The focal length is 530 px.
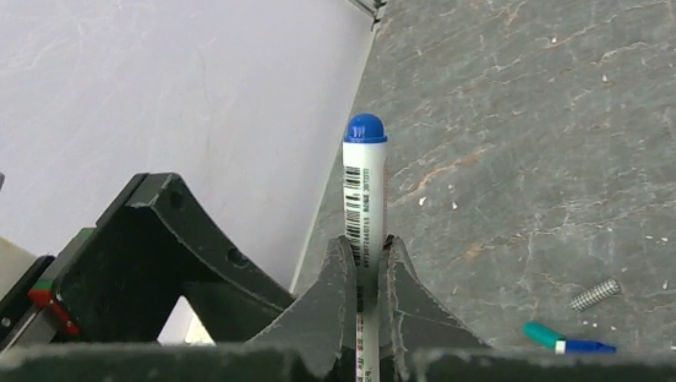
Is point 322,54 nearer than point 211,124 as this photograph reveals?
No

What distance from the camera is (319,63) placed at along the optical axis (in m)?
0.798

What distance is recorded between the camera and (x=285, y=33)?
764mm

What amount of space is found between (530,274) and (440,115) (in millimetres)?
227

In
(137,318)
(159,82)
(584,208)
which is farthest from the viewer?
(159,82)

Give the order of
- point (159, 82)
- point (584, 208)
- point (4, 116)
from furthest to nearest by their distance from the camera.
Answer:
point (159, 82)
point (4, 116)
point (584, 208)

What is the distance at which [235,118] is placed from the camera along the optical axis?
72.3cm

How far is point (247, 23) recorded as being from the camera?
731 millimetres

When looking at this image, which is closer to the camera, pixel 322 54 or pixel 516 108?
pixel 516 108

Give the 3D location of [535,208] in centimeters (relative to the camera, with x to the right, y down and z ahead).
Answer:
(17.0, 1.5, 44.2)

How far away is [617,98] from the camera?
1.365ft

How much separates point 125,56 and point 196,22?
10.2 cm

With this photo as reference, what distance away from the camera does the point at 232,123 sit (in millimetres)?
720

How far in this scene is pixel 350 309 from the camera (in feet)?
0.312

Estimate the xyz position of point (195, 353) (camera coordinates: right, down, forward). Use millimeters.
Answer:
(-9, 11, 36)

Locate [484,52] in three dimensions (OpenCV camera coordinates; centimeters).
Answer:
(16.0, -15.1, 56.5)

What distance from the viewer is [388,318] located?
9.1 cm

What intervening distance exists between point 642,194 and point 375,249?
1.049ft

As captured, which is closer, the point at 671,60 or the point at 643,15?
the point at 671,60

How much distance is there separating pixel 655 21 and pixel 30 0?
0.617 m

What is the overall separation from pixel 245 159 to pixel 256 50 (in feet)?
0.497

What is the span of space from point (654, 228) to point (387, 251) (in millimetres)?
310

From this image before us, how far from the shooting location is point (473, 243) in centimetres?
48.2
